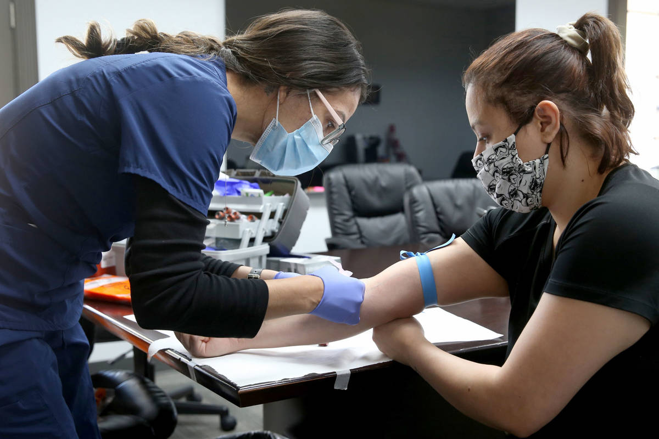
Question: depth check: the patterned face mask at pixel x=512, y=175 vs the orange biohazard bag, which is farther
Answer: the orange biohazard bag

Question: From the camera, how far is the blue surgical mask at pixel x=291, y=146?
Answer: 137cm

Question: Hey, which is nearer the camera, pixel x=604, y=335 or pixel x=253, y=110?
Answer: pixel x=604, y=335

Question: Can you tell how far the purple nitrile glove at pixel x=339, y=297 is from the camera?
Answer: 125cm

Question: What's the distance to pixel x=409, y=290 from the camera position?
Answer: 136cm

